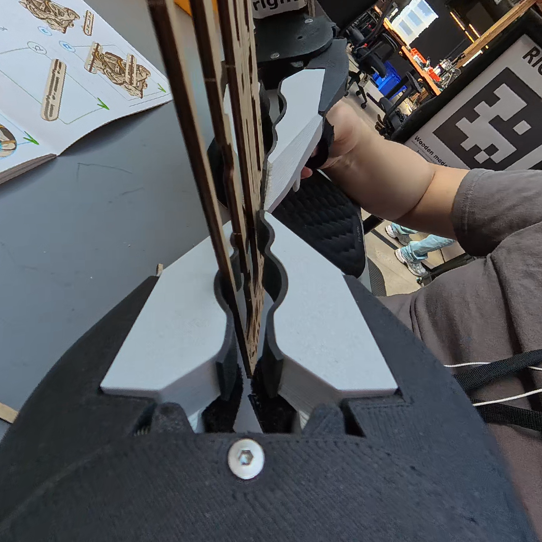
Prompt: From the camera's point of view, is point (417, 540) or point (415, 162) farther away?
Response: point (415, 162)

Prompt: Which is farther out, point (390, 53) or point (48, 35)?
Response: point (390, 53)

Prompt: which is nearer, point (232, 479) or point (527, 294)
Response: point (232, 479)

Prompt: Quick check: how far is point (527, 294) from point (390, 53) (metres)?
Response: 4.742 m

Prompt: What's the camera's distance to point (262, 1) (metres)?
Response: 0.193 m

